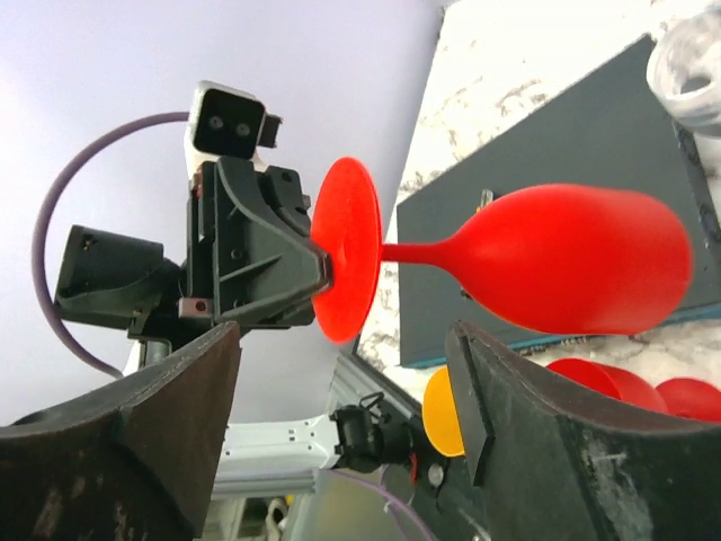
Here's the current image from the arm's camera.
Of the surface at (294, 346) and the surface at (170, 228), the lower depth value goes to the surface at (170, 228).
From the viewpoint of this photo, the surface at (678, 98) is 11.1in away.
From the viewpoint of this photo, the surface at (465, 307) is 23.7in away.
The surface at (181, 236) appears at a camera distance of 29.9in.
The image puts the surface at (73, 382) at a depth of 28.7in.
